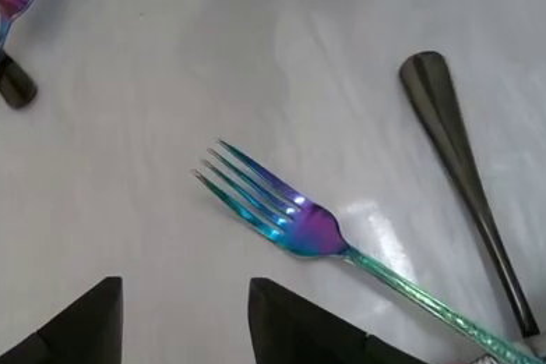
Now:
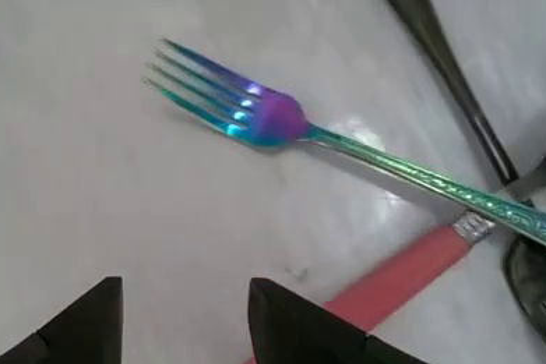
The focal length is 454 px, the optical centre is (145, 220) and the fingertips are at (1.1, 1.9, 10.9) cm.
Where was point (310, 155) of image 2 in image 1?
[341, 270]
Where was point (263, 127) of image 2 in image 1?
[300, 236]
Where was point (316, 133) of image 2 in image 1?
[349, 252]
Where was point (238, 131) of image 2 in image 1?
[276, 235]
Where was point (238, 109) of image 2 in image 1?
[280, 215]
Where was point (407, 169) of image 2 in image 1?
[431, 304]
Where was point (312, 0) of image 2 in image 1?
[362, 127]
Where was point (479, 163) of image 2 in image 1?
[501, 310]
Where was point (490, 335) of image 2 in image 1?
out of view
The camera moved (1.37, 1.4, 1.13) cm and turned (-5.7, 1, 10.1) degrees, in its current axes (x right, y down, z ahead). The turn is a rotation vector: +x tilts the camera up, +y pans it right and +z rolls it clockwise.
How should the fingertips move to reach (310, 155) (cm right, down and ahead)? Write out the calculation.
Same point in image 1: (341, 270)
Lens distortion: small
Without the rotation = (341, 270) rotated by (5.7, -1, -10.1) degrees = (333, 191)
Disparity in y = 191 - 155 = 36 px
Pixels from centre = 191 - 220 = -29 px
Depth = (focal length · move down - pixels from centre · move ahead) / disparity = (454 · 1.4 - (-29) · 1.13) / 36 = (635.6 - (-32.77)) / 36 = 668.37 / 36 = 18.6 cm
Right of the camera = (x - centre x) · depth / focal length = (310 - 145) · 18.6 / 454 = 6.8 cm
Down from the camera = (y - centre y) · depth / focal length = (155 - 220) · 18.6 / 454 = -2.7 cm
Offset = (right, down, depth) - fingertips = (6.8, -2.7, 18.6) - (1.1, 1.9, 10.9) = (5.7, -4.6, 7.7) cm
If I closed now, would that point be between the fingertips? no
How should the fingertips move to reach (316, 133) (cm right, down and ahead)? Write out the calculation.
Same point in image 1: (349, 252)
Lens distortion: small
Without the rotation = (349, 252) rotated by (5.7, -1, -10.1) degrees = (338, 172)
Disparity in y = 172 - 133 = 39 px
Pixels from centre = 172 - 220 = -48 px
Depth = (focal length · move down - pixels from centre · move ahead) / disparity = (454 · 1.4 - (-48) · 1.13) / 39 = (635.6 - (-54.24)) / 39 = 689.84 / 39 = 17.7 cm
Right of the camera = (x - centre x) · depth / focal length = (316 - 145) · 17.7 / 454 = 6.7 cm
Down from the camera = (y - centre y) · depth / focal length = (133 - 220) · 17.7 / 454 = -3.4 cm
Offset = (right, down, depth) - fingertips = (6.7, -3.4, 17.7) - (1.1, 1.9, 10.9) = (5.6, -5.3, 6.8) cm
If I closed now, would that point be between the fingertips? no
